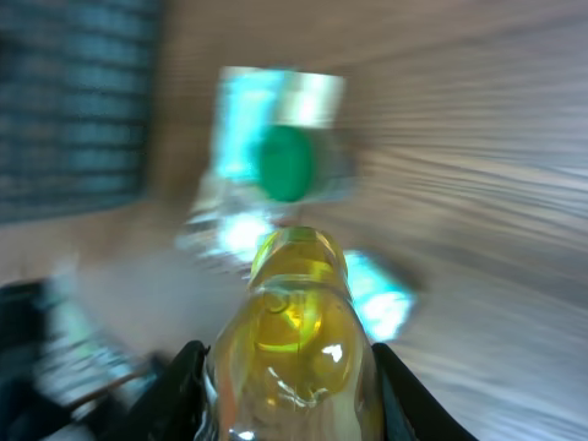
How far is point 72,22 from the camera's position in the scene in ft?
1.567

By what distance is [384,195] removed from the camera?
35.6cm

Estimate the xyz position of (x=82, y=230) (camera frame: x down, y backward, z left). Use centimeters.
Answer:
(2.1, -82.3, 43.5)

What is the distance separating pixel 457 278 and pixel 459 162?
0.092 metres

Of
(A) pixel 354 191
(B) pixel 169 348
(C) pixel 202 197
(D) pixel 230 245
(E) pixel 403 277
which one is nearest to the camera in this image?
(E) pixel 403 277

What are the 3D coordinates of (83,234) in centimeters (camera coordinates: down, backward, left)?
(2.9, -82.4, 43.3)

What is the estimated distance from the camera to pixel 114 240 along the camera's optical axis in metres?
0.727

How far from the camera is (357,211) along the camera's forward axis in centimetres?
37.6

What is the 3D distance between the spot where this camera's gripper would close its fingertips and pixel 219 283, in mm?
441

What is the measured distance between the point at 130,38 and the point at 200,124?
152mm

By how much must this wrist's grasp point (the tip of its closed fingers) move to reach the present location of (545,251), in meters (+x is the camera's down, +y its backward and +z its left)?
(-0.013, -0.178, -0.175)

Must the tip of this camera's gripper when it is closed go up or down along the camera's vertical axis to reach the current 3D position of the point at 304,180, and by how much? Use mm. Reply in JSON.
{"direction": "up", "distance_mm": 66}

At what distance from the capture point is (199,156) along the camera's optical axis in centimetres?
54.0

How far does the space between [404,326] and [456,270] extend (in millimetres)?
70

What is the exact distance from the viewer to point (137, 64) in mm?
557

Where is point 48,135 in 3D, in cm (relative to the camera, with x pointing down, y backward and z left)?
(-10.6, -49.5, 30.5)

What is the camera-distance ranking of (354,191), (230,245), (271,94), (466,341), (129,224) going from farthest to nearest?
1. (129,224)
2. (230,245)
3. (271,94)
4. (354,191)
5. (466,341)

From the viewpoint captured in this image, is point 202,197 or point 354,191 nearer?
point 354,191

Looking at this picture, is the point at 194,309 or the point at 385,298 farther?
the point at 194,309

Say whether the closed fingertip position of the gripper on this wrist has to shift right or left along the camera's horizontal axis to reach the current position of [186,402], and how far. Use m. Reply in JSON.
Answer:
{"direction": "left", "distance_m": 0.021}

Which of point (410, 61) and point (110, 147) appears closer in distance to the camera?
point (410, 61)

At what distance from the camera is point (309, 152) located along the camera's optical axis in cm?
31.2

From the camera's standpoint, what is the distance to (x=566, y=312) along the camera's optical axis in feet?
0.873

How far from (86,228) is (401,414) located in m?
0.868

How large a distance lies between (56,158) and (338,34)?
385 millimetres

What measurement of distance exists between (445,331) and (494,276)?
0.204 feet

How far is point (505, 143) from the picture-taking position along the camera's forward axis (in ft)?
0.941
